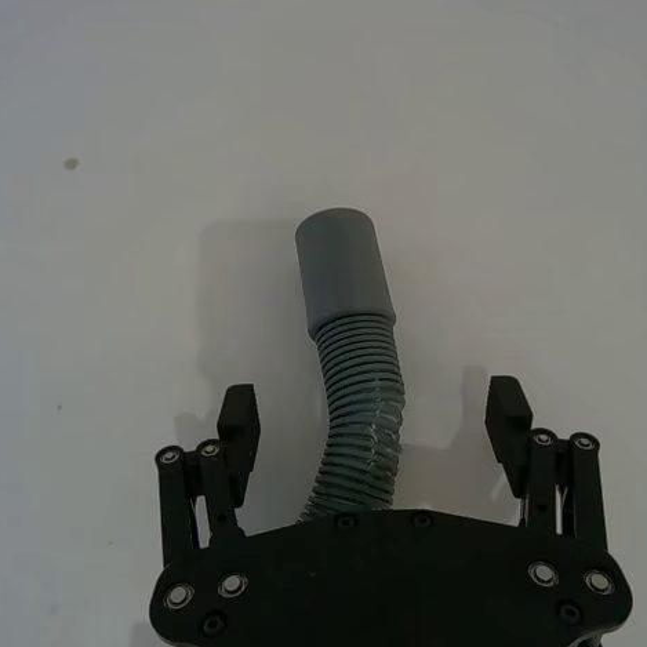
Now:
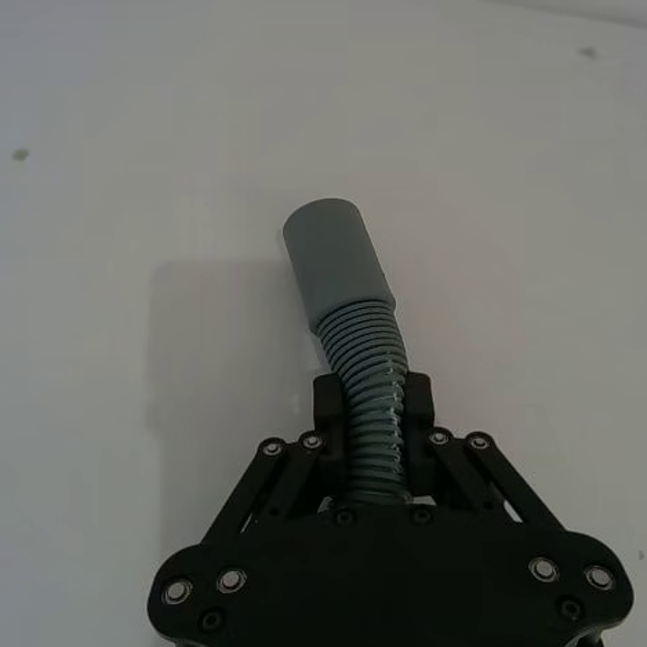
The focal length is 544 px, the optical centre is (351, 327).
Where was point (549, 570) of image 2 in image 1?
on the gripper
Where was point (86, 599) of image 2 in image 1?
hidden
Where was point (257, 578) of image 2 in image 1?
on the gripper
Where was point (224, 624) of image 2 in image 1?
on the gripper
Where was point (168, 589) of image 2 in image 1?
on the gripper
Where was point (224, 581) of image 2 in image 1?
on the gripper
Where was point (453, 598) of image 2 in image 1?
on the gripper
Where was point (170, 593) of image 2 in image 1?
on the gripper
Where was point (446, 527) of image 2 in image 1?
on the gripper
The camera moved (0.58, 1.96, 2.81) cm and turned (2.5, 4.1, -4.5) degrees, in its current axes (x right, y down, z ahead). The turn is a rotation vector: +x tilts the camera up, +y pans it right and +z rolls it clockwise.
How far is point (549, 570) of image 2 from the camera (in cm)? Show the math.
Match in image 1: it moves with the camera, so can't triangulate
Depth ~ 10.3 cm
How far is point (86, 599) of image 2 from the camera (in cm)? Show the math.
Match in image 1: hidden, so can't triangulate
Depth ~ 16.1 cm
